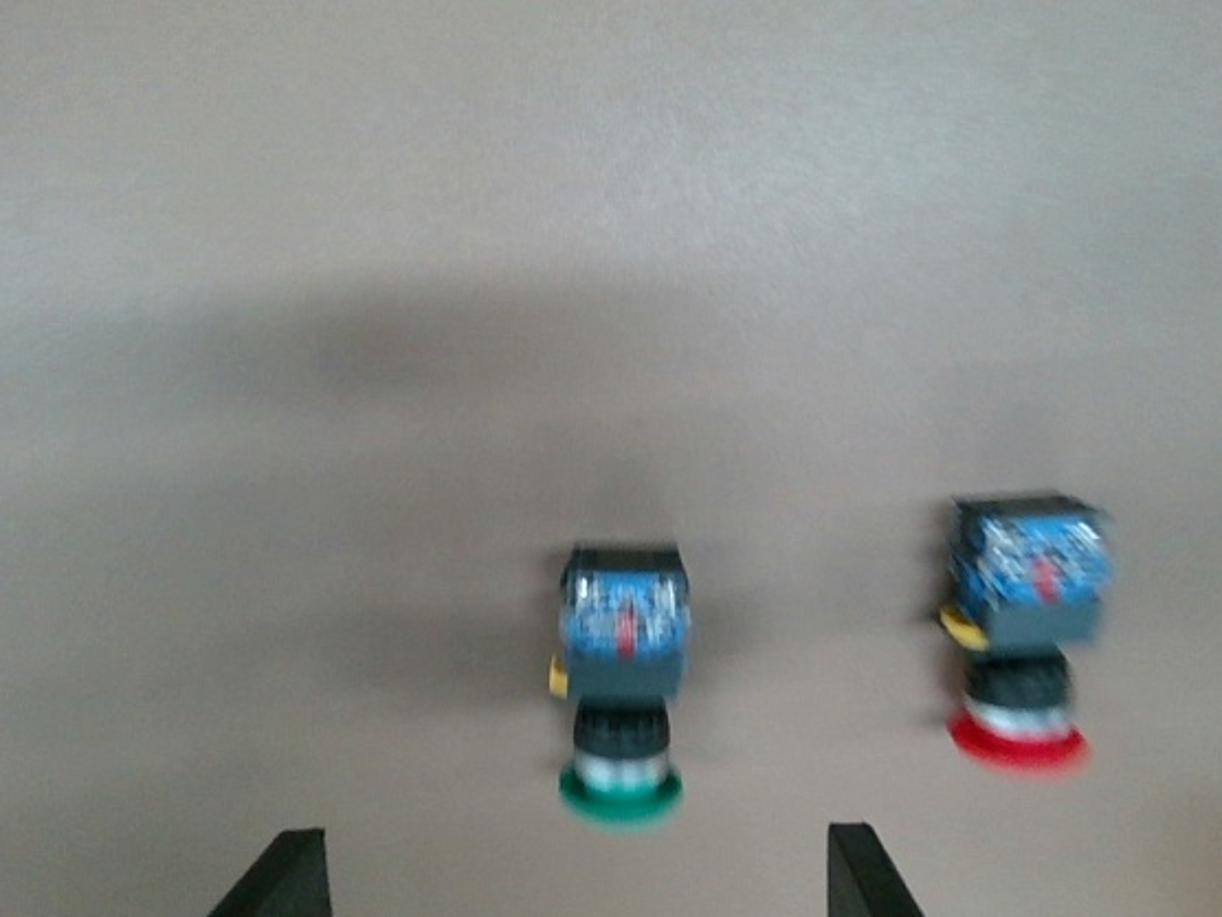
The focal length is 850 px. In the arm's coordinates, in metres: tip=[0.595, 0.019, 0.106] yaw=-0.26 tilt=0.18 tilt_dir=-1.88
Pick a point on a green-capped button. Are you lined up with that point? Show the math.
Green-capped button: pixel (625, 689)
Spot straight below the gripper: (593, 666)
Offset right in the picture ≈ 0.008 m
Offset up in the picture ≈ -0.008 m
Picture right, in the arm's axes = (cos(yaw), sin(yaw)) = (cos(-0.26), sin(-0.26)) = (0.966, -0.257)
Picture up, in the arm's axes = (-sin(yaw), cos(yaw)) = (0.257, 0.966)
Move = offset right × picture right + offset up × picture up = 0.008 × (0.966, -0.257) + (-0.008) × (0.257, 0.966) = (0.006, -0.010) m
New position = tip + move = (0.595, 0.019) + (0.006, -0.010) = (0.601, 0.009) m
Length of the move = √(0.006² + (-0.010)²) = 0.012 m
Lined up (within 0.02 m)? 0.012 < 0.02, so yes
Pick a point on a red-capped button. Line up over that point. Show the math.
Red-capped button: pixel (1023, 638)
Spot straight below the gripper: (593, 666)
Offset right in the picture ≈ 0.119 m
Offset up in the picture ≈ 0.006 m
Picture right, in the arm's axes = (cos(yaw), sin(yaw)) = (cos(-0.26), sin(-0.26)) = (0.966, -0.257)
Picture up, in the arm's axes = (-sin(yaw), cos(yaw)) = (0.257, 0.966)
Move = offset right × picture right + offset up × picture up = 0.119 × (0.966, -0.257) + 0.006 × (0.257, 0.966) = (0.116, -0.025) m
New position = tip + move = (0.595, 0.019) + (0.116, -0.025) = (0.711, -0.006) m
Length of the move = √(0.116² + (-0.025)²) = 0.119 m
Lined up before the move (within 0.02 m)? 0.119 ≥ 0.02, so no
